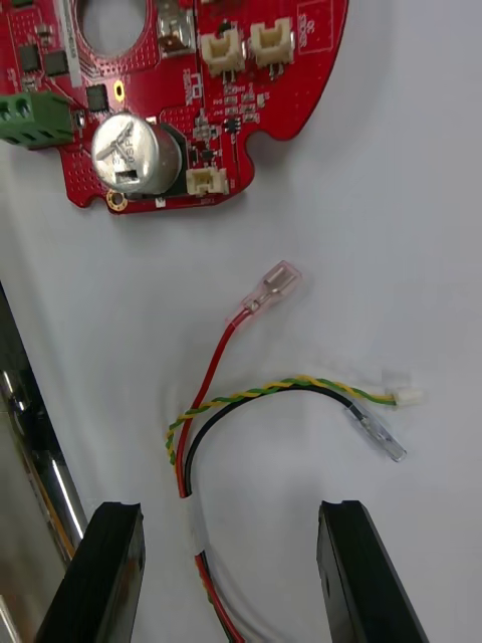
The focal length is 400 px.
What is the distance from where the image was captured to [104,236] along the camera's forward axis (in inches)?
4.39

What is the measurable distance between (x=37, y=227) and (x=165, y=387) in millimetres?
59

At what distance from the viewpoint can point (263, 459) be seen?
126 mm

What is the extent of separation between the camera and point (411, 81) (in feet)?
0.319

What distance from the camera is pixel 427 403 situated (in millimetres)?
118

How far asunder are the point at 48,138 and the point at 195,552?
0.442 feet

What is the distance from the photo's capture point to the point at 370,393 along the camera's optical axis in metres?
0.118

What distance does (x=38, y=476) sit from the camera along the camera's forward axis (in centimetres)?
12.2

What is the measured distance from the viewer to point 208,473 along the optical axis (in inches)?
5.05

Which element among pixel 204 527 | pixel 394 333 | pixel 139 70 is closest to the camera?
pixel 139 70

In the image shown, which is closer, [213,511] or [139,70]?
[139,70]

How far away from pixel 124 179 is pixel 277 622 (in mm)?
157

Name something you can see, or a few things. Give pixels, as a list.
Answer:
- cable (289, 382)

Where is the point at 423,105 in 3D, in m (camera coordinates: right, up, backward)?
(0.048, 0.054, -0.098)

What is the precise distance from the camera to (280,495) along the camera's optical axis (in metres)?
0.129

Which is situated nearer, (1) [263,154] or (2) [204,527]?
(1) [263,154]

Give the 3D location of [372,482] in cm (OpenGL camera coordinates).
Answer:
(4.5, -5.2, -12.6)

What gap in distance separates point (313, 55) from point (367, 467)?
0.373ft
